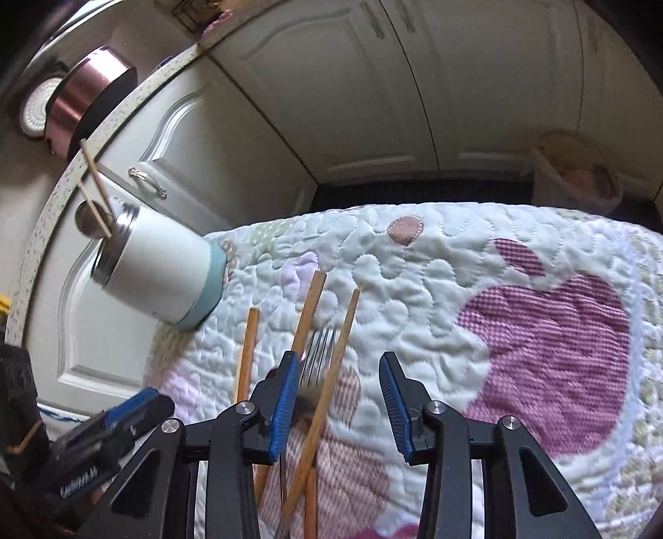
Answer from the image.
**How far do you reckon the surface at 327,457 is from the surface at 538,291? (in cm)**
Close to 16.5 cm.

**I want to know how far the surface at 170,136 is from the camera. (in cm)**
About 40.0 cm.

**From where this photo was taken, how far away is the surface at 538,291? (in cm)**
Depth: 11.6 cm.

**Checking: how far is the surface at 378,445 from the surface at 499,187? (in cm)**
Close to 84.2 cm.

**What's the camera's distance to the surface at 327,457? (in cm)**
I'd estimate 13.9 cm.

